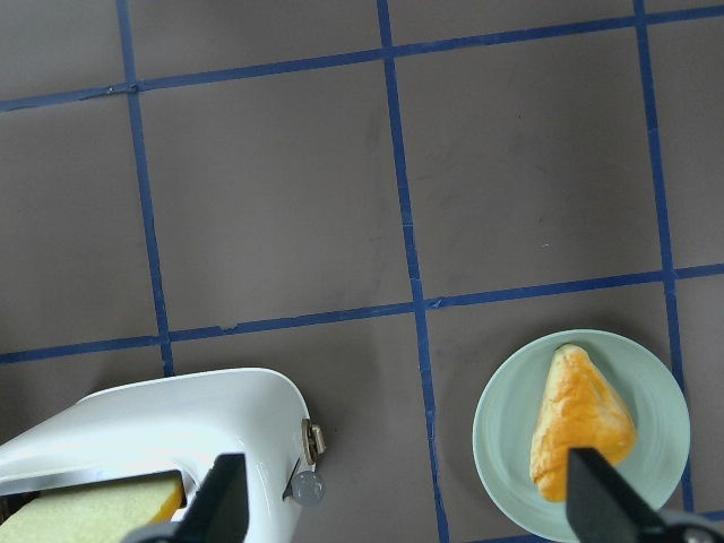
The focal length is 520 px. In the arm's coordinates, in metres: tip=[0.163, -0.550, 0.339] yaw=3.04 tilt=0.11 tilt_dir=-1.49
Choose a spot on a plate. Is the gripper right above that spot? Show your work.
Plate: pixel (498, 434)
Going straight down, the gripper lands at: (386, 338)
Gap right in the picture ≈ 0.105 m
Gap up in the picture ≈ -0.094 m
Picture right, in the arm's axes = (cos(yaw), sin(yaw)) = (cos(3.04), sin(3.04)) = (-0.995, 0.101)
Picture up, in the arm's axes = (-sin(yaw), cos(yaw)) = (-0.101, -0.995)
Move = gap right × picture right + gap up × picture up = 0.105 × (-0.995, 0.101) + (-0.094) × (-0.101, -0.995) = (-0.095, 0.104) m
New position = tip + move = (0.163, -0.550) + (-0.095, 0.104) = (0.068, -0.446) m
Length of the move = √((-0.095)² + 0.104²) = 0.141 m
Lined up (within 0.02 m)? 0.141 ≥ 0.02, so no
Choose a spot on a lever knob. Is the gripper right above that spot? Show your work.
Lever knob: pixel (307, 487)
Going straight down, the gripper lands at: (386, 338)
Gap right in the picture ≈ -0.059 m
Gap up in the picture ≈ -0.086 m
Picture right, in the arm's axes = (cos(yaw), sin(yaw)) = (cos(3.04), sin(3.04)) = (-0.995, 0.101)
Picture up, in the arm's axes = (-sin(yaw), cos(yaw)) = (-0.101, -0.995)
Move = gap right × picture right + gap up × picture up = -0.059 × (-0.995, 0.101) + (-0.086) × (-0.101, -0.995) = (0.067, 0.080) m
New position = tip + move = (0.163, -0.550) + (0.067, 0.080) = (0.230, -0.470) m
Length of the move = √(0.067² + 0.080²) = 0.104 m
Lined up (within 0.02 m)? 0.104 ≥ 0.02, so no
